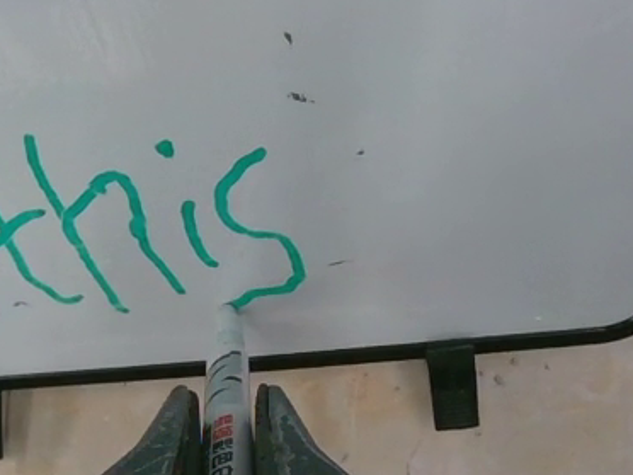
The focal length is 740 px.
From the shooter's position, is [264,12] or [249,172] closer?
[264,12]

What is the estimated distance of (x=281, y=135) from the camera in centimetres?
17.1

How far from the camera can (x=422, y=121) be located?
16.8 cm

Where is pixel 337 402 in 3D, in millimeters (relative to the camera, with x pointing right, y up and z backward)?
(7, -55, -242)

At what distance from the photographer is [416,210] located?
0.181 m

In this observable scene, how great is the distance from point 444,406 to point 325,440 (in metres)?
0.048

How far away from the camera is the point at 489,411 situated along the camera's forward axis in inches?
9.32

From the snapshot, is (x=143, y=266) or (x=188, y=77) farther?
(x=143, y=266)

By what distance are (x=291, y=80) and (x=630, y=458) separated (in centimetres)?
15.8

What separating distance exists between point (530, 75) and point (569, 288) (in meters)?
0.060

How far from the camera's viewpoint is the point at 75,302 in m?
0.200

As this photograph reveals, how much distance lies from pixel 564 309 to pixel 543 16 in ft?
0.257

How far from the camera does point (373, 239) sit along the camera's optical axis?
18.7 centimetres

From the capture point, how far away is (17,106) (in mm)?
166

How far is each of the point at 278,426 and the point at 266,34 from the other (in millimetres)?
84

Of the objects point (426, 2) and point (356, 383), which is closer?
point (426, 2)

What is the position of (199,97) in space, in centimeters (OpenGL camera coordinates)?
(-2.6, 3.1, -16.5)

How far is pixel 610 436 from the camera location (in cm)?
23.1

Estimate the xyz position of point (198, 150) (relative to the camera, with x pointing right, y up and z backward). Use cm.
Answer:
(-2.8, 2.0, -17.3)

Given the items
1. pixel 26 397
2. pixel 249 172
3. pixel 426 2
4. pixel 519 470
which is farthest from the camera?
pixel 26 397

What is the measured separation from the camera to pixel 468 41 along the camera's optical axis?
0.518 feet

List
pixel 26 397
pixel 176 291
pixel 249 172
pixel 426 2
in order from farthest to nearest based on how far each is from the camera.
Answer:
pixel 26 397 → pixel 176 291 → pixel 249 172 → pixel 426 2

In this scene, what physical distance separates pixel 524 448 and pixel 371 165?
0.373 feet
